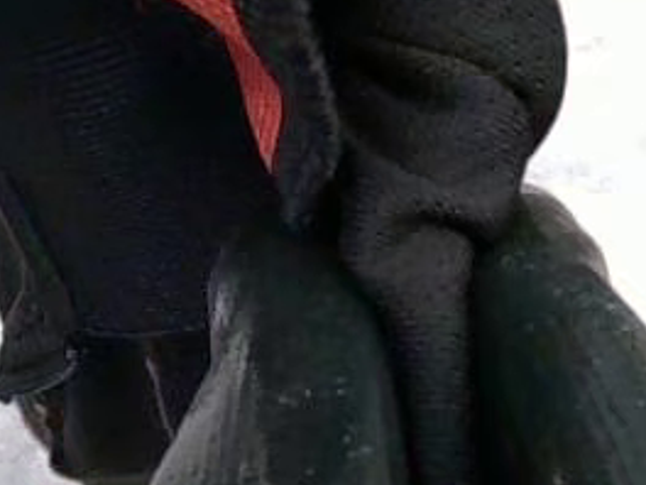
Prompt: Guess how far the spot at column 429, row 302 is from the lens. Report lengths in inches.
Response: Approximately 2.8in

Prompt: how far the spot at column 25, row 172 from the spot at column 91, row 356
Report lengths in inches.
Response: Approximately 1.3in

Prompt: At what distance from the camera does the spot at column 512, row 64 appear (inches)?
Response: Approximately 3.0in

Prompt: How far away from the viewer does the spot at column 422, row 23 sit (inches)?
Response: Approximately 2.9in

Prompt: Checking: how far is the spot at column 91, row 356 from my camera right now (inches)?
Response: Approximately 5.3in

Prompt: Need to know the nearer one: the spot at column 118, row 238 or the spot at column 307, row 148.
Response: The spot at column 307, row 148

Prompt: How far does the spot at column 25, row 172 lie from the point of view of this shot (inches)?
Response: Approximately 4.4in

